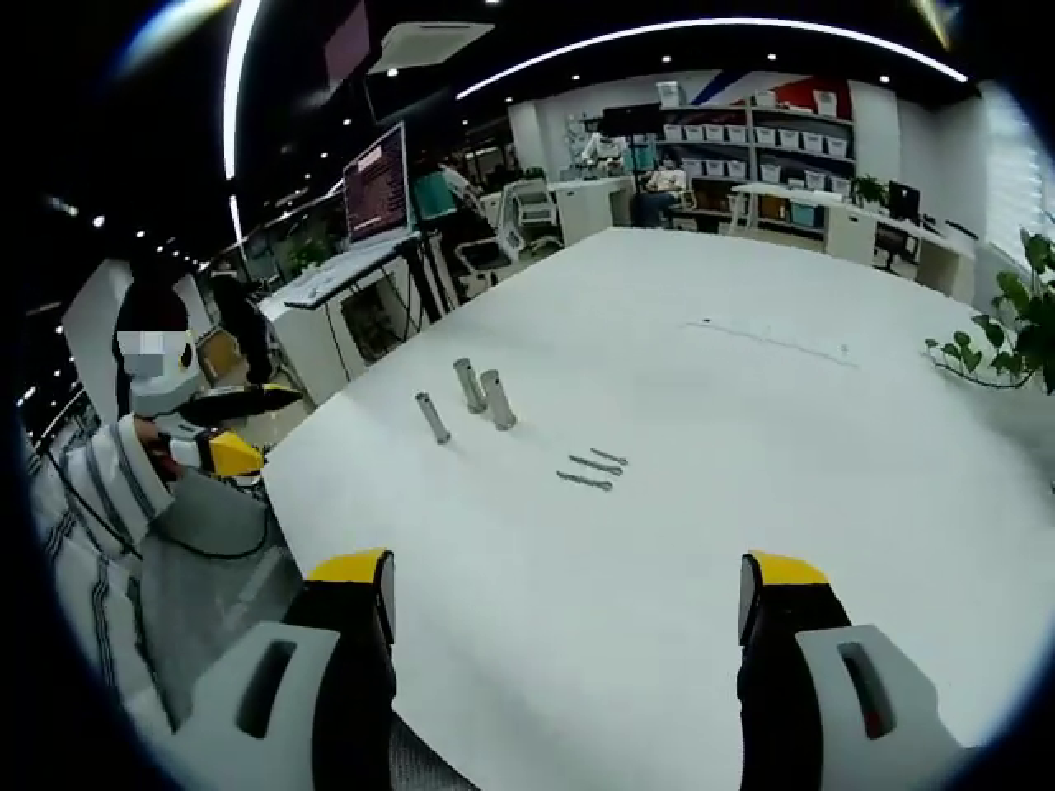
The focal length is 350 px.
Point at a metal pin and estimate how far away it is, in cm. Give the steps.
Position in the image: (503, 416)
Edges: (485, 373), (508, 428)
Apparent span = sqrt((508 - 485)**2 + (428 - 373)**2) = 60 px
Actual span ~ 6.1 cm
Distance = focal length * actual span / apparent span = 350 * 6.1 / 60 = 35.6 cm
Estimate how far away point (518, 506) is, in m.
0.281
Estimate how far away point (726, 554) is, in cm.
21.1
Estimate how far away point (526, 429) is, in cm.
35.2
